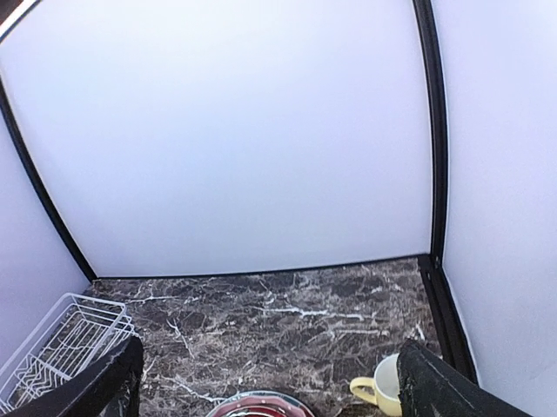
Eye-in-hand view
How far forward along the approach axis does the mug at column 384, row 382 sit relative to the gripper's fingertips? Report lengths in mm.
Approximately 161mm.
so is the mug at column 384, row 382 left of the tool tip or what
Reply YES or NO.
NO.
